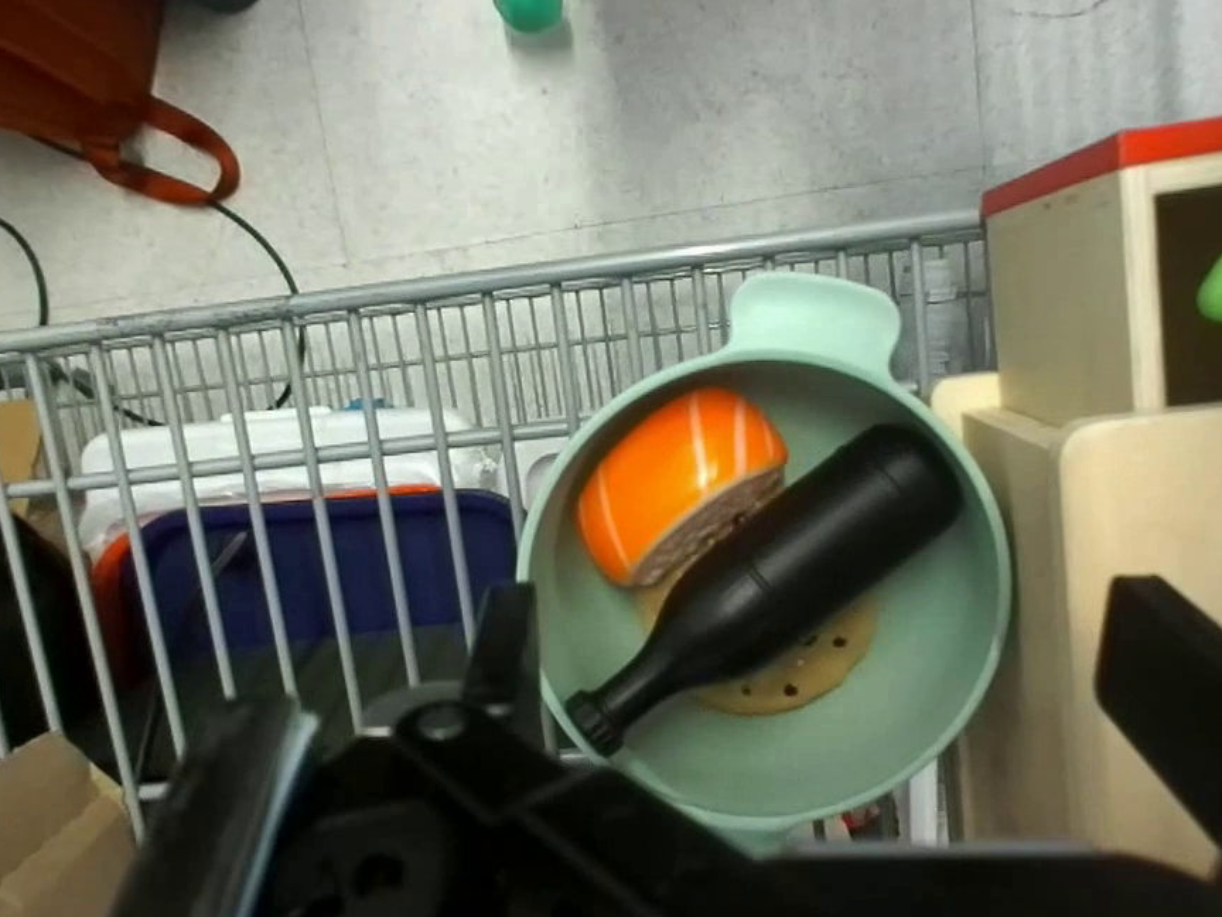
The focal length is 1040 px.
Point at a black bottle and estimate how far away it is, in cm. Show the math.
Position in the image: (869, 507)
Endpoints: (577, 727), (941, 452)
Size in pixels = √((941 − 577)² + (727 − 452)²) = 456 px
Actual size ≈ 10.9 cm
Distance from the camera = focal length × actual size / size in pixels = 1040 × 10.9 / 456 = 24.9 cm
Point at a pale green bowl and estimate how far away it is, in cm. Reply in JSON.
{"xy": [768, 773], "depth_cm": 27.3}
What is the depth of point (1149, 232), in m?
0.18
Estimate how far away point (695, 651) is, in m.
0.25
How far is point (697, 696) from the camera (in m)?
0.28
